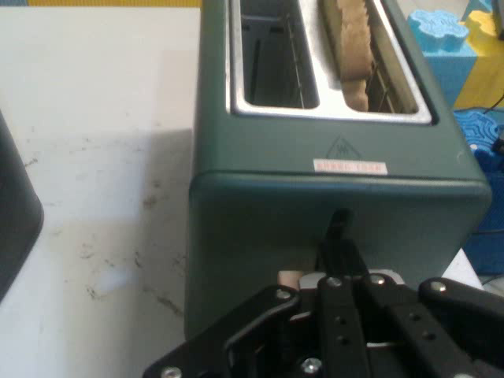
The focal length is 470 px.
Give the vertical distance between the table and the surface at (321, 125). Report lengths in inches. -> approx. 6.1 in
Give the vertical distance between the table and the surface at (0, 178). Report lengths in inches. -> approx. 2.8 in
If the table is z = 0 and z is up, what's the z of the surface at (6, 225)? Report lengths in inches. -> approx. 1.6 in
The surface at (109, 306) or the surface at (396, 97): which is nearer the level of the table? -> the surface at (109, 306)
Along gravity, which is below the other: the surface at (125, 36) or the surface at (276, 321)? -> the surface at (125, 36)
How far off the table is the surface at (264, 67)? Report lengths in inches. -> approx. 3.7 in
